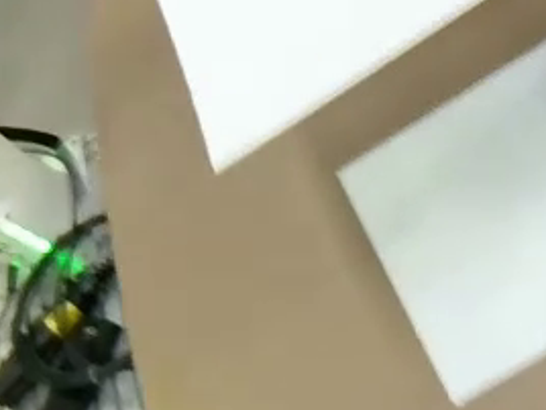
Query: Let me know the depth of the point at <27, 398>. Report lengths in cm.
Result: 83.1 cm, roughly.
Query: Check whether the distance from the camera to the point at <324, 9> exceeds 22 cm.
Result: yes
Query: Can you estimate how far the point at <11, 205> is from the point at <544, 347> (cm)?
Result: Somewhere around 67.0 cm.
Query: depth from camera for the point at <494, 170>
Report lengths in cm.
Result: The camera is 49.6 cm from the point at <494, 170>.
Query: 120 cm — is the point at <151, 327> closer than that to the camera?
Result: yes
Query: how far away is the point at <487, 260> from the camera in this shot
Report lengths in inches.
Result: Depth: 18.3 in.
